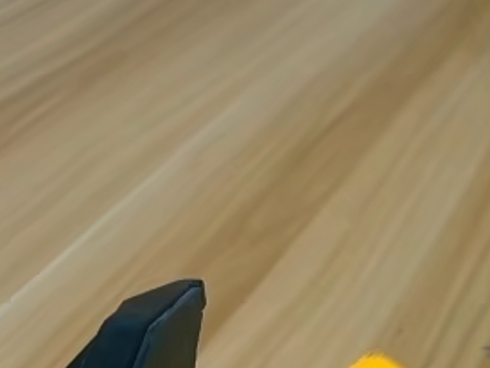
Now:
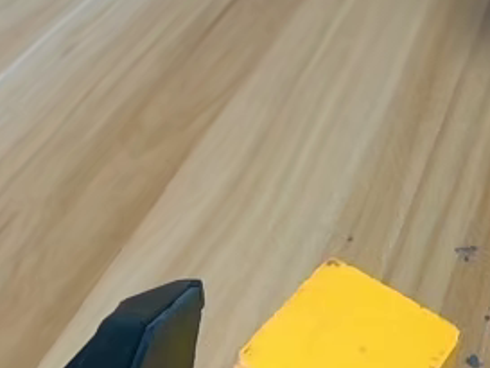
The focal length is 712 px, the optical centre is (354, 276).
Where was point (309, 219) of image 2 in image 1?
[369, 314]
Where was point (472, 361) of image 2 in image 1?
out of view
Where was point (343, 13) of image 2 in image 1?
[419, 141]
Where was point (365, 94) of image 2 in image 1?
[428, 212]
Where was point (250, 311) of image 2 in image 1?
out of view
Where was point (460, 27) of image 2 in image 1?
out of view
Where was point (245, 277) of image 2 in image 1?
[313, 356]
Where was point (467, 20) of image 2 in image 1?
out of view
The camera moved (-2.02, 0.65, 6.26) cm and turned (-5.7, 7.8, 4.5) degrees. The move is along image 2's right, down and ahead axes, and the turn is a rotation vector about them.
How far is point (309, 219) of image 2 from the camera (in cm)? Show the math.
Same point in image 1: (369, 314)
Lens distortion: small
Corrected for the turn = (369, 314) rotated by (5.7, -7.8, -4.5) degrees = (272, 246)
Disparity in x = 272 - 309 = -37 px
Pixels from centre = 272 - 354 = -82 px
Depth = (focal length * move right - pixels from centre * move ahead) / disparity = (712 * (-2.02) - (-82) * 6.26) / (-37) = (-1438.24 - (-513.32)) / (-37) = -924.92 / (-37) = 25.0 cm
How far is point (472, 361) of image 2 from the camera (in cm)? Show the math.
Same point in image 1: out of view, so can't triangulate
Depth ~ 21.3 cm
